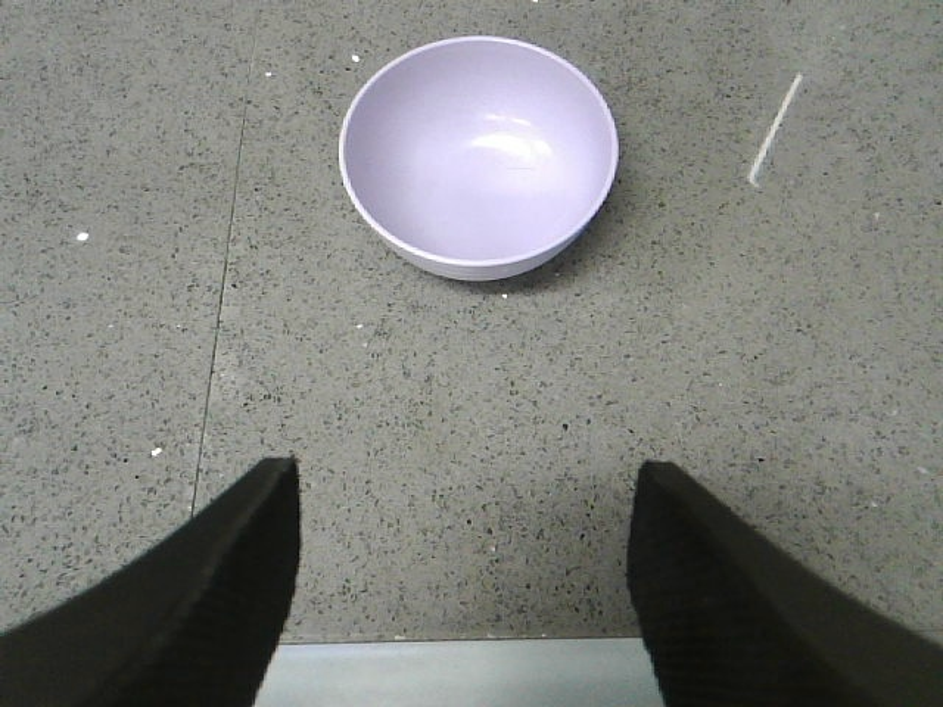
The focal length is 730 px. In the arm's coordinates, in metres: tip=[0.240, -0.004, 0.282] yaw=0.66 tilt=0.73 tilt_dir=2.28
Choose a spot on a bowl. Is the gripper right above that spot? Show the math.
Bowl: at (479, 140)
Spot straight below the gripper: (479, 570)
Gap right in the image ≈ -0.002 m
Gap up in the image ≈ 0.222 m
Image right, in the arm's axes = (cos(yaw), sin(yaw)) = (cos(0.66), sin(0.66)) = (0.790, 0.613)
Image up, in the arm's axes = (-sin(yaw), cos(yaw)) = (-0.613, 0.790)
Move = gap right × image right + gap up × image up = -0.002 × (0.790, 0.613) + 0.222 × (-0.613, 0.790) = (-0.138, 0.174) m
Goal = tip + move = (0.240, -0.004) + (-0.138, 0.174) = (0.102, 0.170) m
Distance to move = √((-0.138)² + 0.174²) = 0.222 m
Lined up (within 0.02 m)? 0.222 ≥ 0.02, so no
